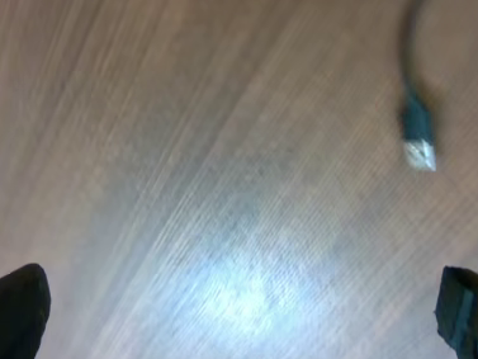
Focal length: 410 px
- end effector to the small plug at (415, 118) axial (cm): 11
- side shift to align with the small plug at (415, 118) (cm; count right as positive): +8
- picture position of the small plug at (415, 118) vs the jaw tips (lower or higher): higher
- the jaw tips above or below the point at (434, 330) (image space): above
